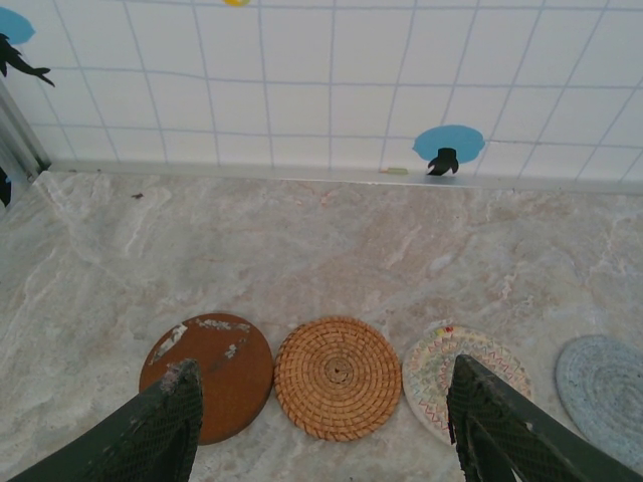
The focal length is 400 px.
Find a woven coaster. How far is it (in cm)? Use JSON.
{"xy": [338, 401], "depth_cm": 31.6}
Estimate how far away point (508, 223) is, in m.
0.457
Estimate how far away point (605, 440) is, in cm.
29.7
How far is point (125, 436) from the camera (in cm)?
6.1
